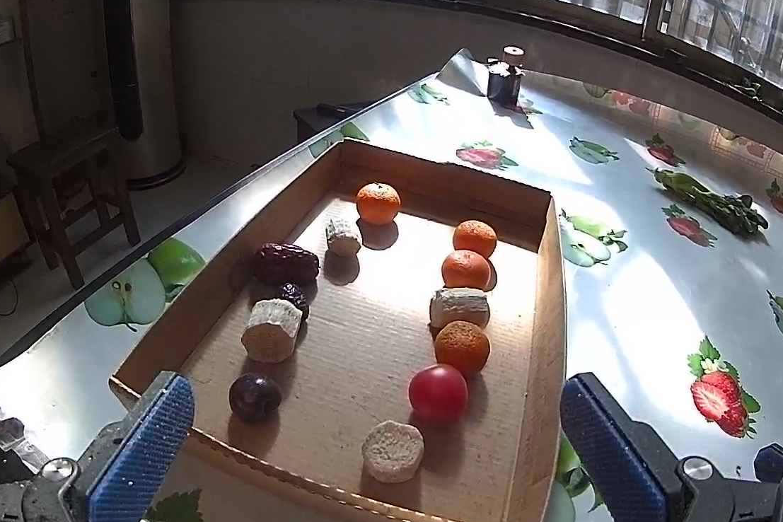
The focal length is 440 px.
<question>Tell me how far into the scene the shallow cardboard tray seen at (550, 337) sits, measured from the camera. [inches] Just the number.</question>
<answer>9.5</answer>
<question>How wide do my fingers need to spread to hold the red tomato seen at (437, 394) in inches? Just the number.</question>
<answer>1.2</answer>
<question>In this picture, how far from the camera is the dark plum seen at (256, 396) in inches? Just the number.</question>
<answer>7.8</answer>
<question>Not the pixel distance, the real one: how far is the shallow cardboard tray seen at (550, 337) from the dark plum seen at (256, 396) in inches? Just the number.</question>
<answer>6.7</answer>
